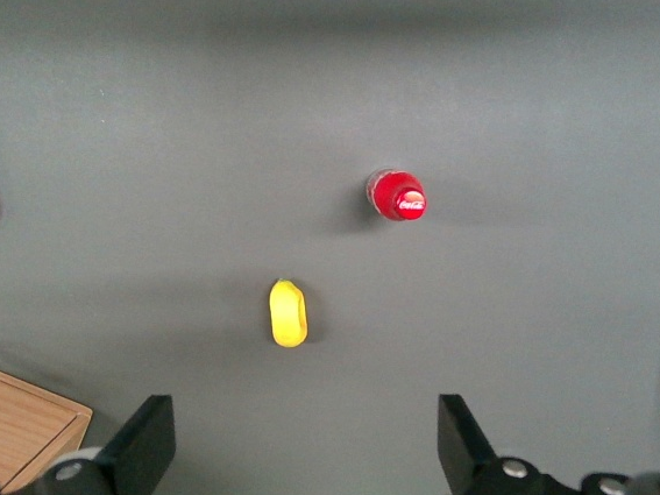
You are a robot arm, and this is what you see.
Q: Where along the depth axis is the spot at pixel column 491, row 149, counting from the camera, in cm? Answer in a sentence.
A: The distance from the camera to the spot at pixel column 491, row 149 is 57.2 cm.
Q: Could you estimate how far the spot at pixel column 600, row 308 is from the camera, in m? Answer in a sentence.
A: In camera coordinates, the spot at pixel column 600, row 308 has a depth of 0.628 m.
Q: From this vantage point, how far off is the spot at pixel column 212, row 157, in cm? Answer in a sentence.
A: The range from the camera to the spot at pixel column 212, row 157 is 56.1 cm.
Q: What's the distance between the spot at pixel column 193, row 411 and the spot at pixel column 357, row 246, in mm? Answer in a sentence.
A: The spot at pixel column 193, row 411 and the spot at pixel column 357, row 246 sit about 321 mm from each other.
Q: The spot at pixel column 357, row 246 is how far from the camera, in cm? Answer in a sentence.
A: From where the picture was taken, the spot at pixel column 357, row 246 is about 59.2 cm away.
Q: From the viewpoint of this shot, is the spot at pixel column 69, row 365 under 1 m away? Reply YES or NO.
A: YES
